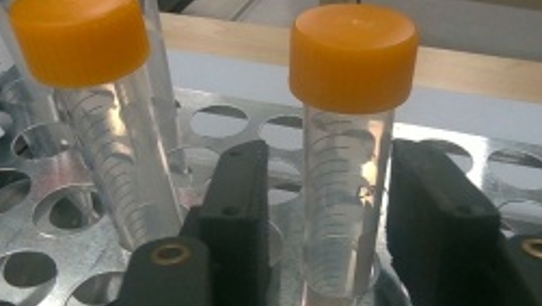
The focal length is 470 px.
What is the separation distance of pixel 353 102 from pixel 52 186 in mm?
92

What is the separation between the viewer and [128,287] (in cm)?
6.3

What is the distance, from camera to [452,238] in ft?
0.233

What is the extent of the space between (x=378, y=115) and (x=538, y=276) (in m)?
0.034

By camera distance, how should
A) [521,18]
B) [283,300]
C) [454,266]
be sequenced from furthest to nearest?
[521,18], [283,300], [454,266]

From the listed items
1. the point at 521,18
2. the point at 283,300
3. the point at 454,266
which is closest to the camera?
the point at 454,266

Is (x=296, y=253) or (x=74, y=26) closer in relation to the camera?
(x=74, y=26)

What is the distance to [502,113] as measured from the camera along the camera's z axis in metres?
0.288

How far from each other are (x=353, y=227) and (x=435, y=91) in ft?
0.806

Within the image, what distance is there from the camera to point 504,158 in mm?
142

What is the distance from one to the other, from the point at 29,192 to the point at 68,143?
2.2 centimetres

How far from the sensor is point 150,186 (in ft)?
0.333

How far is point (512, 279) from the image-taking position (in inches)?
2.43

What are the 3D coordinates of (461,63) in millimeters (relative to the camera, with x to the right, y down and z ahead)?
(152, -71, 372)

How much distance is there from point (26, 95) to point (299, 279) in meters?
0.117

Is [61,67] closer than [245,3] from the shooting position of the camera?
Yes

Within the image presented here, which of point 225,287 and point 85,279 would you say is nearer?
point 225,287

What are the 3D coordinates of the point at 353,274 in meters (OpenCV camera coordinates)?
(0.017, 0.025, 0.095)

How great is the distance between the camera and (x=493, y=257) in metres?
0.071

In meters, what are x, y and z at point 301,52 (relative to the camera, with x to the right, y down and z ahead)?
(0.005, -0.016, 0.077)

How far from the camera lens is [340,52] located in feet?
0.235

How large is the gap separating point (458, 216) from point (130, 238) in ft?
0.225

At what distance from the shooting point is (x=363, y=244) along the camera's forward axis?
0.290 feet
